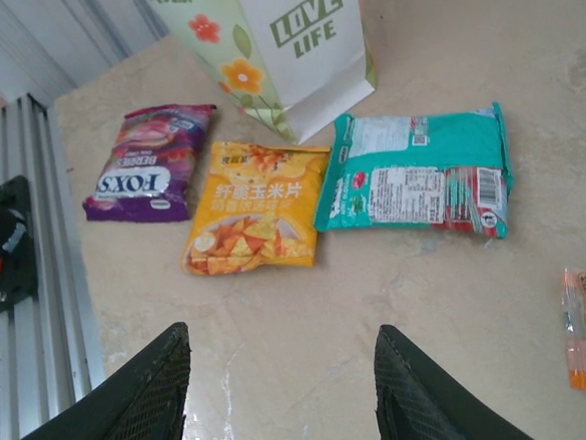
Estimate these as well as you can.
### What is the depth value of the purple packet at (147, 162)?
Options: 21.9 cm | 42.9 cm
42.9 cm

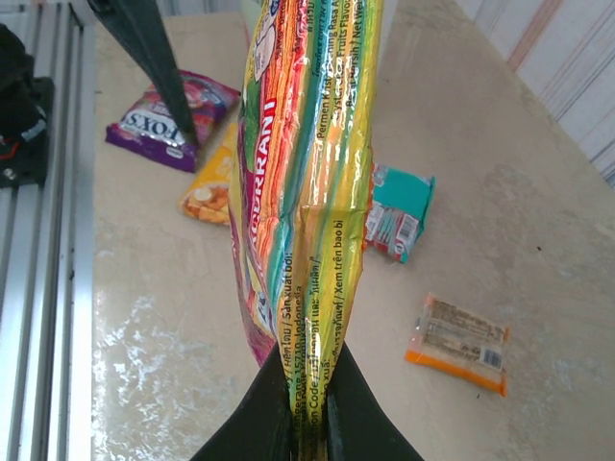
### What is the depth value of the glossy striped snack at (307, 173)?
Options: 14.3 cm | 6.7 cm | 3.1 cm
6.7 cm

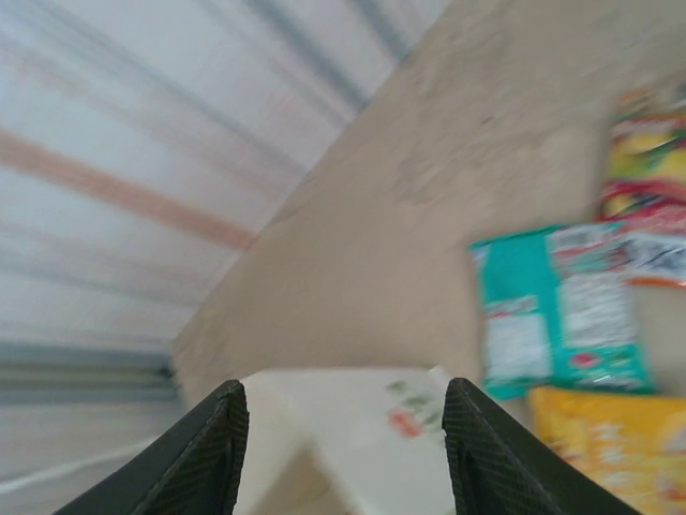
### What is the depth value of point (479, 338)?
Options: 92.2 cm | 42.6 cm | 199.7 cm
42.6 cm

